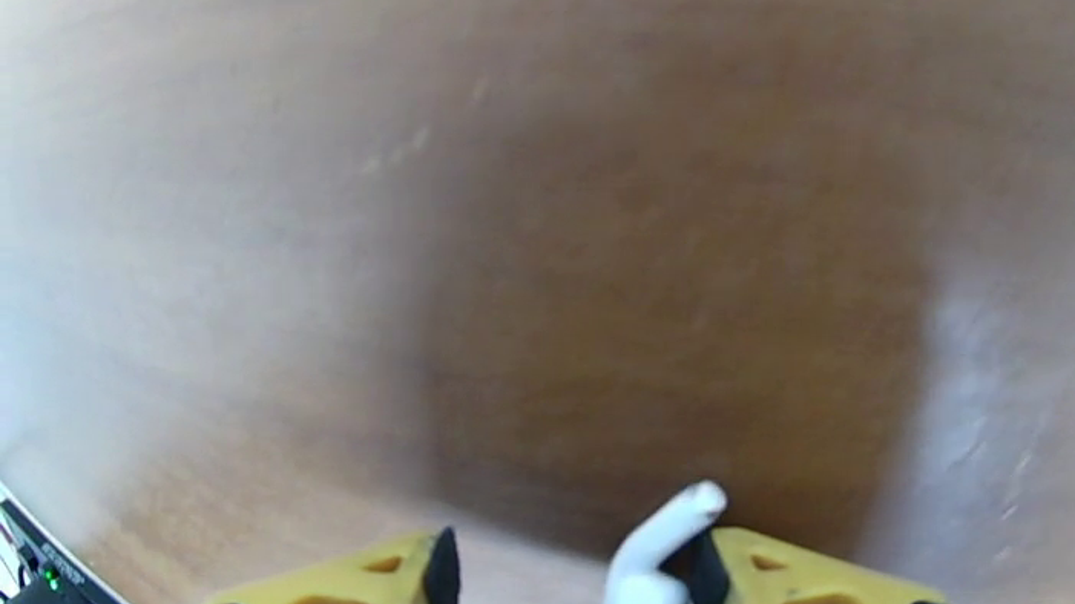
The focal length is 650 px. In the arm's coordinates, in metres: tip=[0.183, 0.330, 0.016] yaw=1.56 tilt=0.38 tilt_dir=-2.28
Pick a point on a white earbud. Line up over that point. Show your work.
White earbud: pixel (644, 601)
Spot straight below the gripper: (611, 536)
Offset right in the picture ~ 0.007 m
Offset up in the picture ~ -0.009 m
Picture right, in the arm's axes = (cos(yaw), sin(yaw)) = (cos(1.56), sin(1.56)) = (0.011, 1.000)
Picture up, in the arm's axes = (-sin(yaw), cos(yaw)) = (-1.000, 0.011)
Move = offset right * picture right + offset up * picture up = 0.007 * (0.011, 1.000) + (-0.009) * (-1.000, 0.011) = (0.009, 0.007) m
Target = tip + move = (0.183, 0.330) + (0.009, 0.007) = (0.192, 0.337) m
Distance to move = sqrt(0.009**2 + 0.007**2) = 0.011 m
Lined up already (within 0.02 m)? 0.011 < 0.02, so yes
